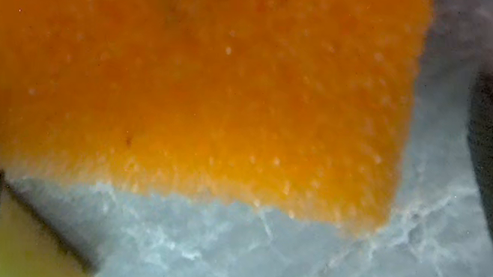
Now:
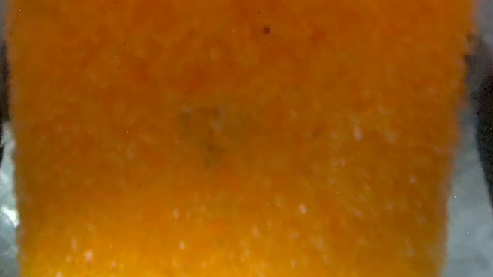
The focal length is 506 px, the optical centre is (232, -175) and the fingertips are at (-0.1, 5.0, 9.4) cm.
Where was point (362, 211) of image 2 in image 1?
[324, 86]
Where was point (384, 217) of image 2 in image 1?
[346, 94]
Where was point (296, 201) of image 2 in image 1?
[257, 71]
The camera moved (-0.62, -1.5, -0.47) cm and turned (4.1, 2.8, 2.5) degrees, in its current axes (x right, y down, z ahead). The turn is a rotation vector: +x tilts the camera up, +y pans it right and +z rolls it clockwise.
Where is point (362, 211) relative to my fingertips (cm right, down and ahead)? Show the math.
In image 1: (324, 86)
Lens distortion: small, but non-square pixels can throw off triangulation
Estimated depth ≈ 8.7 cm
Right of the camera ≈ 2.2 cm
Down from the camera ≈ 6.2 cm
Offset = (right, down, depth) - fingertips = (2.2, 6.2, 8.7) - (-0.1, 5.0, 9.4) = (2.3, 1.2, -0.7) cm
Between the fingers? maybe
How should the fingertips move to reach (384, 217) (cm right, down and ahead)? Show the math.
In image 1: (346, 94)
Lens distortion: small, but non-square pixels can throw off triangulation
Estimated depth ≈ 8.7 cm
Right of the camera ≈ 2.6 cm
Down from the camera ≈ 6.3 cm
Offset = (right, down, depth) - fingertips = (2.6, 6.3, 8.7) - (-0.1, 5.0, 9.4) = (2.7, 1.3, -0.7) cm
Between the fingers? maybe
